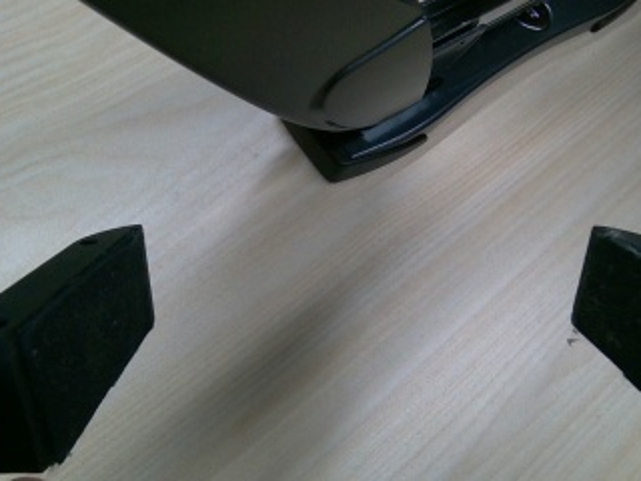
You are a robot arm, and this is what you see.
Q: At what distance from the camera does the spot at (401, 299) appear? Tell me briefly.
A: Approximately 174 mm.
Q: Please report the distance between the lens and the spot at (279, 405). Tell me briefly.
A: Around 155 mm.
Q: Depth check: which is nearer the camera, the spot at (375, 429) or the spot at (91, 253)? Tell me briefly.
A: It's the spot at (91, 253).
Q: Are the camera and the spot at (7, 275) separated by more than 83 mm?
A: Yes.
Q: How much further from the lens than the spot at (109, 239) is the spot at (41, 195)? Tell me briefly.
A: I'd say 81 mm.
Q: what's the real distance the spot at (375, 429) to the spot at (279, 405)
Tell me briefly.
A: About 36 mm apart.
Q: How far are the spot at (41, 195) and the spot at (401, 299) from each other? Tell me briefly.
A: Estimated: 144 mm.
